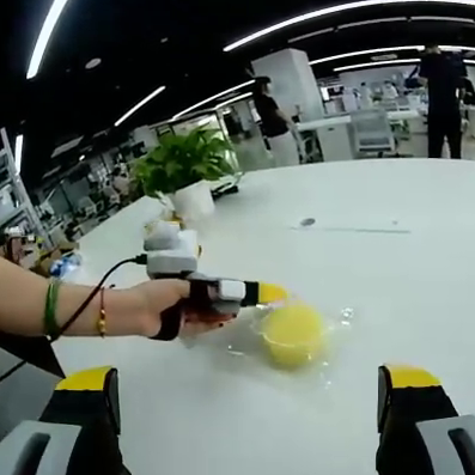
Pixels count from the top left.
the yellow silicone block seen at (292,329), width
Report lengths in cm. Just the number. 7.4
how far away is the yellow silicone block seen at (292,329) from the potted plant seen at (176,171)
Report lengths in cm. Just the number. 61.2
What distance is the yellow silicone block seen at (292,329) from the camera at? Report lengths in cm. Just the number. 29.2
